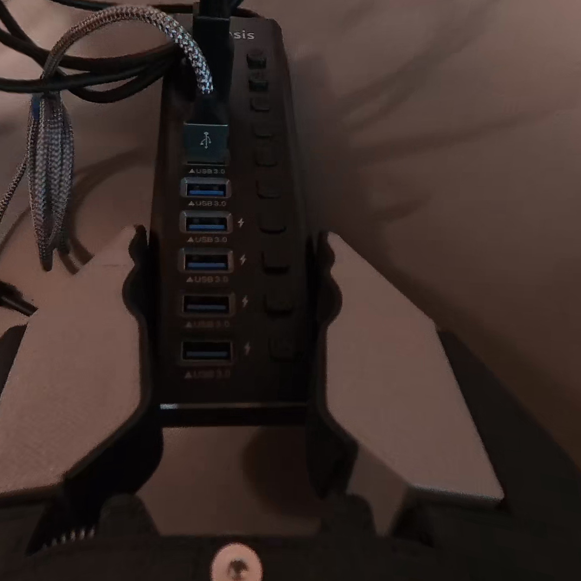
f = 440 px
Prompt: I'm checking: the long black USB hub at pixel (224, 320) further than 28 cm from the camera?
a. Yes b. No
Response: b

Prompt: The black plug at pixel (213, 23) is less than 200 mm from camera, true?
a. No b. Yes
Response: b

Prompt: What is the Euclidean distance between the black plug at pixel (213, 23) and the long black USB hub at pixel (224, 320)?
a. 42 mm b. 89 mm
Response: b

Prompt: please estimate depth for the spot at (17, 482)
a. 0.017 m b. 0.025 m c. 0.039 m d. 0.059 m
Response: d

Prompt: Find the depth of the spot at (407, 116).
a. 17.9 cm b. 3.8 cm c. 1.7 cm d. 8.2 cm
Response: a

